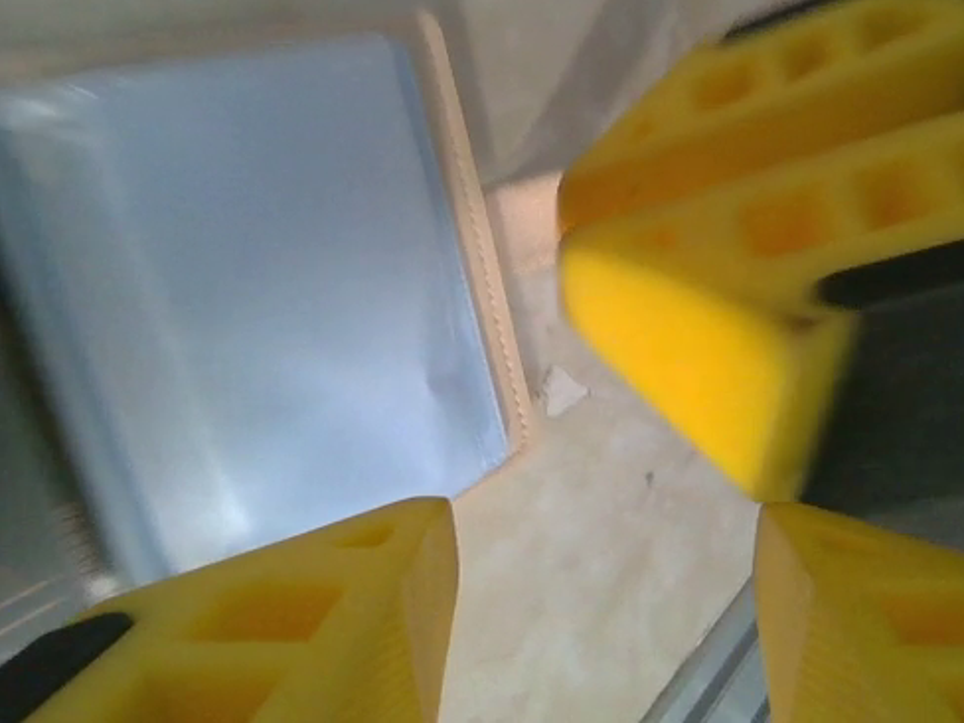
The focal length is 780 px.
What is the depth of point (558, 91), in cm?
20.4
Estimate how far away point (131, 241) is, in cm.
12.3
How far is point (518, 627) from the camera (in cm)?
18.8
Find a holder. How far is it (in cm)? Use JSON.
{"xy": [259, 289], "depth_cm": 13.8}
